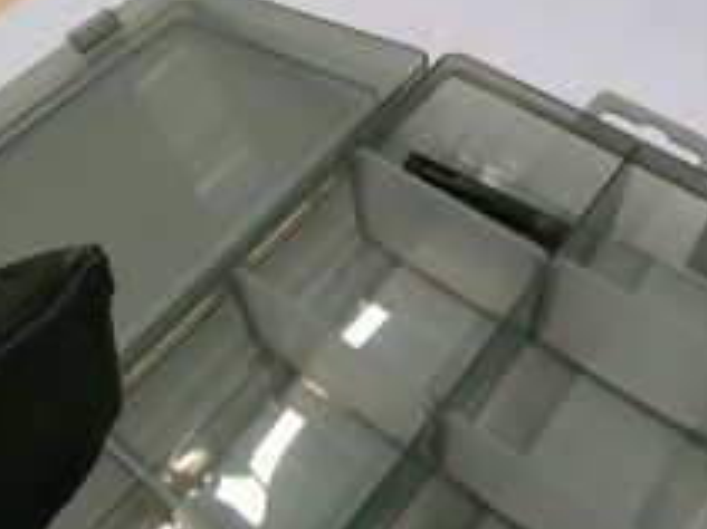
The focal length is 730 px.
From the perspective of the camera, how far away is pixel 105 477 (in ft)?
0.649

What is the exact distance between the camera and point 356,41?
0.822ft

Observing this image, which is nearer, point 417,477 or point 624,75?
point 417,477

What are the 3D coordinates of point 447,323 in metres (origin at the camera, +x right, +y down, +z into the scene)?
(0.028, 0.017, 0.216)

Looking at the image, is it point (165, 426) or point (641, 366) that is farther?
point (165, 426)

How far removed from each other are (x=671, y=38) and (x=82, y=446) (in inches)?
10.74

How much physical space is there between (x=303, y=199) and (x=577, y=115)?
82mm

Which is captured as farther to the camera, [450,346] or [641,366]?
[450,346]

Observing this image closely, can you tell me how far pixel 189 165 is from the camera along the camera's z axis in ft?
0.838

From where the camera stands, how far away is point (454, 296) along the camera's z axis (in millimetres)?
221

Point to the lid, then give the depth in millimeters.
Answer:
(82,169), 258 millimeters

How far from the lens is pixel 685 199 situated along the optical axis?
193mm

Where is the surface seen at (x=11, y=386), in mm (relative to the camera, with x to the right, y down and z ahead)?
(-32, 12, 72)

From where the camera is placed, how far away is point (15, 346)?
7.3 centimetres

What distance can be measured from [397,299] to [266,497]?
68mm

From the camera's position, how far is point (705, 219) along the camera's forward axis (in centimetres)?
19.3

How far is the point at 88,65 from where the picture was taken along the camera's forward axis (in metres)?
0.282
